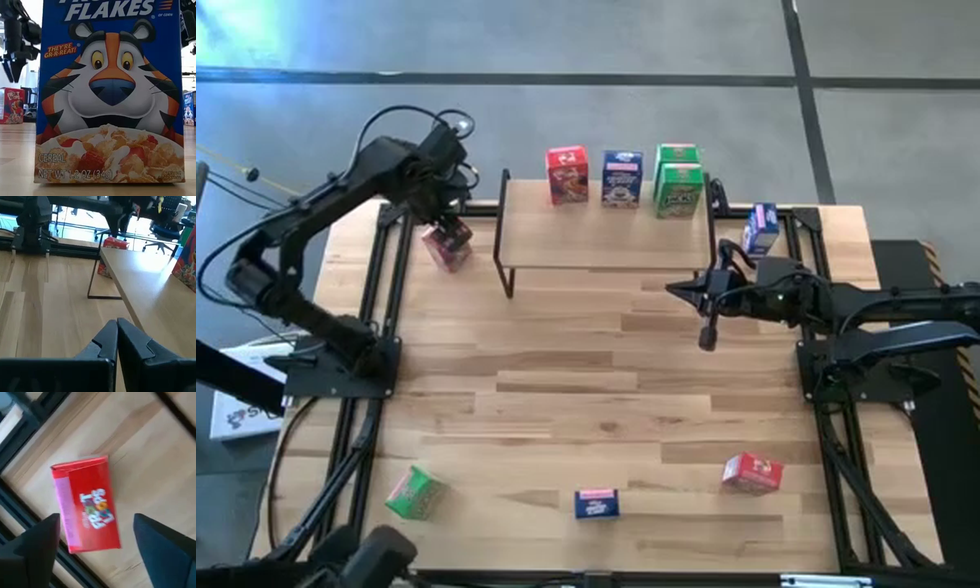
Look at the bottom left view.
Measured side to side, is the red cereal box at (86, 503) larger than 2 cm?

Yes

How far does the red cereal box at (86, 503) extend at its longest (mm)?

67

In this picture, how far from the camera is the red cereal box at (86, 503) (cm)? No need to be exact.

12

